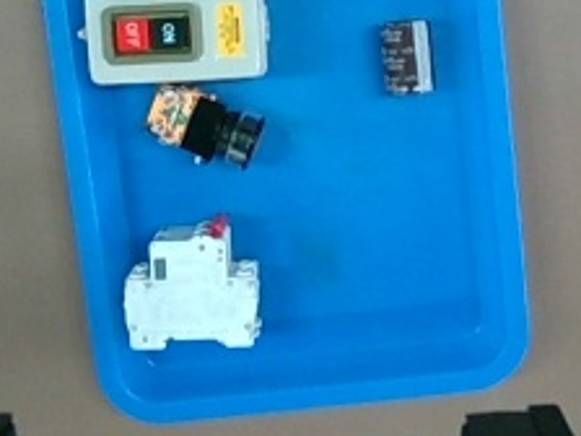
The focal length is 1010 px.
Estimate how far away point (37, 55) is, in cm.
61.4
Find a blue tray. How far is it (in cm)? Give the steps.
Position in the image: (374, 203)
Edge pixels: (67, 156), (510, 106)
Size in the image = √((510 − 67)² + (156 − 106)²) = 446 px
Physical size ≈ 26.0 cm
Distance = focal length × physical size / size in the image = 1010 × 26.0 / 446 = 58.9 cm
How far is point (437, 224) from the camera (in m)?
0.621
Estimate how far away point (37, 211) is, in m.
0.626
